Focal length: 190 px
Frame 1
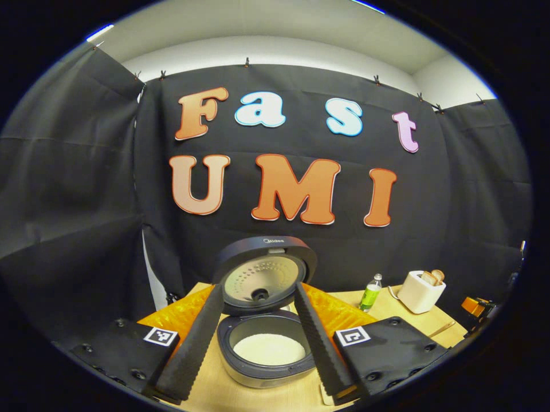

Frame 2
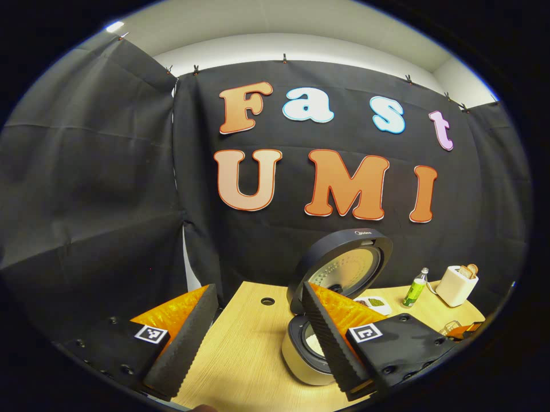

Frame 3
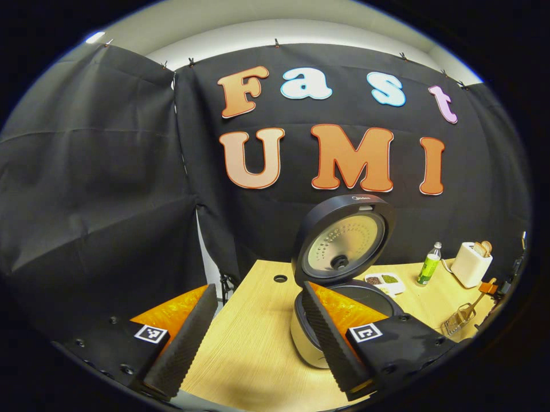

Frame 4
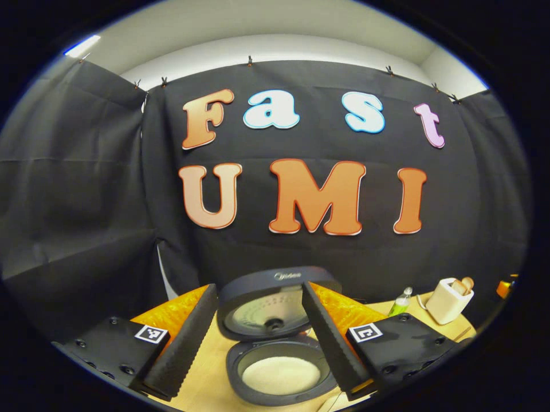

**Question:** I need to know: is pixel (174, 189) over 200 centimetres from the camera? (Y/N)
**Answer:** N

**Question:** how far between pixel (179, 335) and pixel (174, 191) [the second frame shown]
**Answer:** about 95.5 centimetres

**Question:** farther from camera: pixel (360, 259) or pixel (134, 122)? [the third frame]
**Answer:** pixel (134, 122)

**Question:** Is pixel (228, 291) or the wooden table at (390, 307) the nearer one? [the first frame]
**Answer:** pixel (228, 291)

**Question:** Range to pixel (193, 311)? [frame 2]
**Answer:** about 9.0 centimetres

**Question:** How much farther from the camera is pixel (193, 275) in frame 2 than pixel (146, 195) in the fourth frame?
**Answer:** 16.6 centimetres

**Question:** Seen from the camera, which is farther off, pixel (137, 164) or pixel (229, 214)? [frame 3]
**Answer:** pixel (229, 214)

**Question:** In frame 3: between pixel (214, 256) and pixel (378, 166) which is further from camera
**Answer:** pixel (214, 256)

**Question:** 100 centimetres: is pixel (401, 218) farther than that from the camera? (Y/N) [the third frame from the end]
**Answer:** N

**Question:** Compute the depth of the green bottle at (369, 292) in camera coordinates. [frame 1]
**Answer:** about 54.5 centimetres

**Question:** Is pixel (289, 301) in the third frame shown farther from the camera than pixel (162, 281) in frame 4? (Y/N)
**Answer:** N

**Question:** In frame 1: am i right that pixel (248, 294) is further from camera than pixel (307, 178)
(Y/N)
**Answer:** N

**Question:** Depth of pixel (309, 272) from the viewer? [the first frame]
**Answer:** about 37.3 centimetres

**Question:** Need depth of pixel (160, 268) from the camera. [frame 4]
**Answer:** about 84.4 centimetres

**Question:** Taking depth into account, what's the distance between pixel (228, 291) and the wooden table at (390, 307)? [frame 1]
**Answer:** about 71.4 centimetres

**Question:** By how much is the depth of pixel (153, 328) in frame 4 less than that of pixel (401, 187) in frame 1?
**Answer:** 69.9 centimetres

